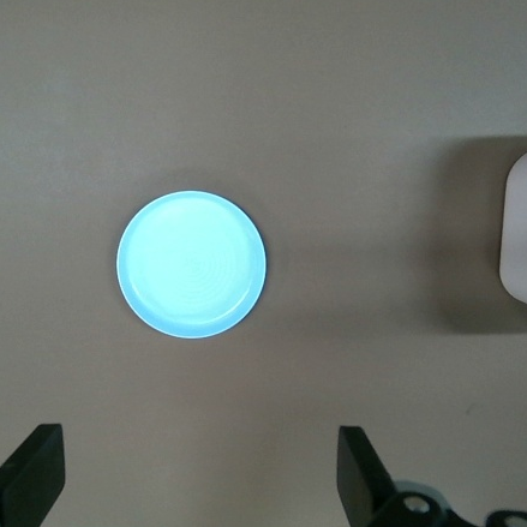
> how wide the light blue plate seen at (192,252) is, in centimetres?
18.5
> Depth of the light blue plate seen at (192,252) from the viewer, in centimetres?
59.3
